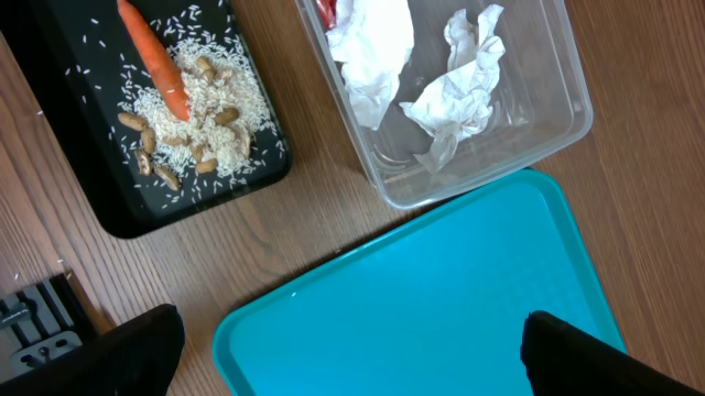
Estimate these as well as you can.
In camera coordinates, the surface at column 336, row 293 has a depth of 389mm.
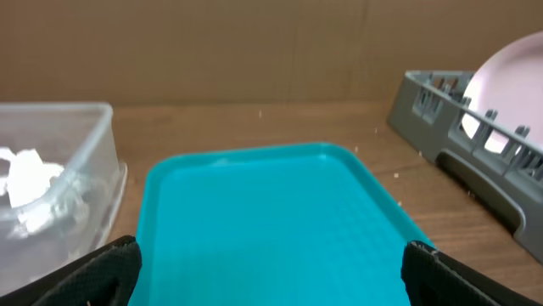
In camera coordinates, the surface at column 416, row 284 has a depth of 87mm.
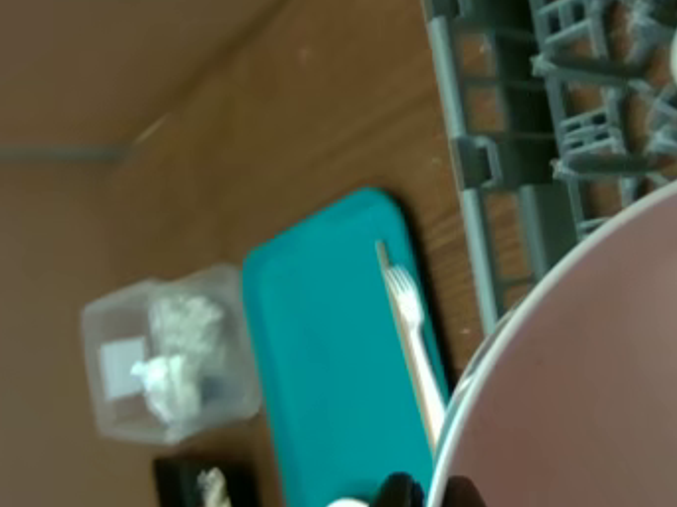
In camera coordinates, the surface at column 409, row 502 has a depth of 80mm.
